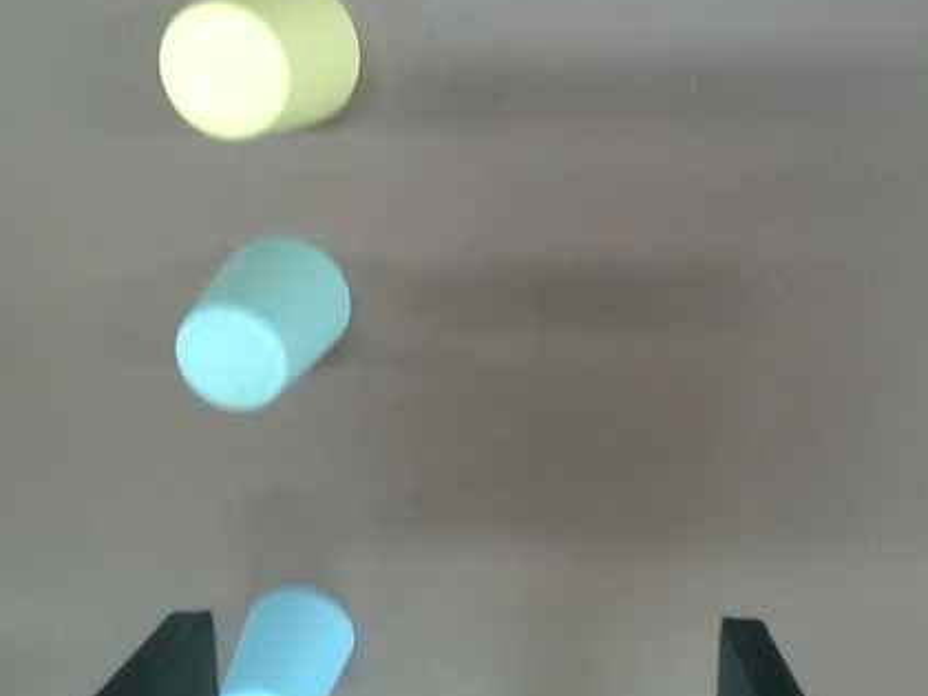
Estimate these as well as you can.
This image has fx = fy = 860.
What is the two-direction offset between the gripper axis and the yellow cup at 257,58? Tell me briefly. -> You'd move 0.103 m left and 0.148 m up.
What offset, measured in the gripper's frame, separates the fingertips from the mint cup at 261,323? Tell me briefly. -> It's 0.117 m left, 0.032 m up and 0.251 m forward.
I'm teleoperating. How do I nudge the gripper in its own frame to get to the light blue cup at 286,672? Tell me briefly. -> Shift 0.137 m left, 0.192 m down and 0.336 m forward.
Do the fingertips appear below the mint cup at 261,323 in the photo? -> Yes.
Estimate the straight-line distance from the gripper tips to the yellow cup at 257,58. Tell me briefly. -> 0.278 m in a straight line.
